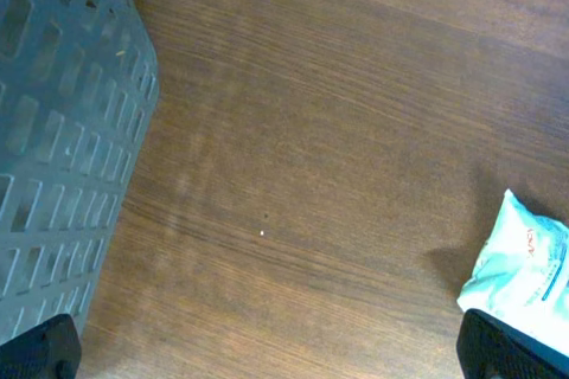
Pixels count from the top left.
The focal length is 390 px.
how much to nudge the hand left or right for the crinkled green wipes packet @ (532, 254) -> Right: 20.8 cm
how far do I still have to push forward to be even with the crinkled green wipes packet @ (532, 254) -> 18.3 cm
